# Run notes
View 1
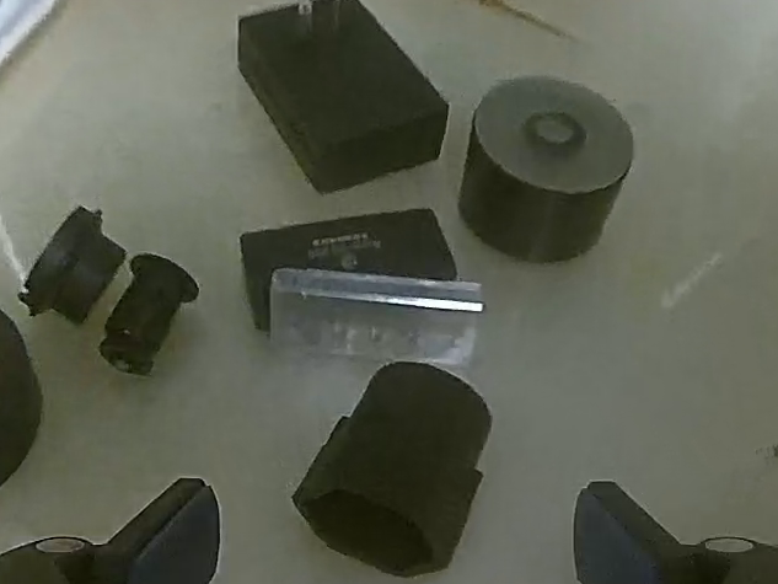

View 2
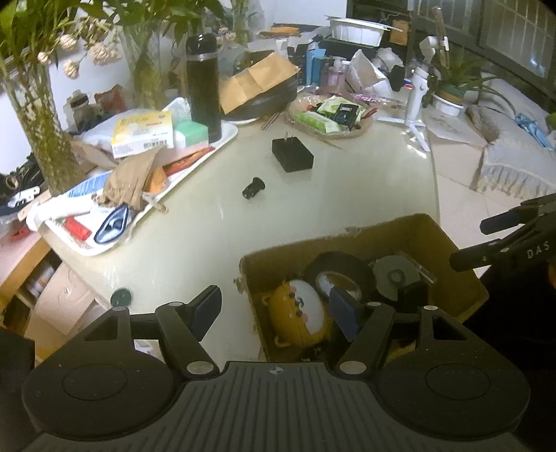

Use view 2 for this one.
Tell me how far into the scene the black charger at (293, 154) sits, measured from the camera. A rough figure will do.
46 cm.
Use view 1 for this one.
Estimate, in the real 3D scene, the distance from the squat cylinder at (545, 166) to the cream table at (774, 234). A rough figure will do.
12 cm.
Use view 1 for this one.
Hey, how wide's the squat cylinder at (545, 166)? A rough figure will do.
5 cm.
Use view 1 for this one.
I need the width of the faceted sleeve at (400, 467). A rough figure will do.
4 cm.
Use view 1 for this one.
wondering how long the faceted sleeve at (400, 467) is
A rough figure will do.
6 cm.
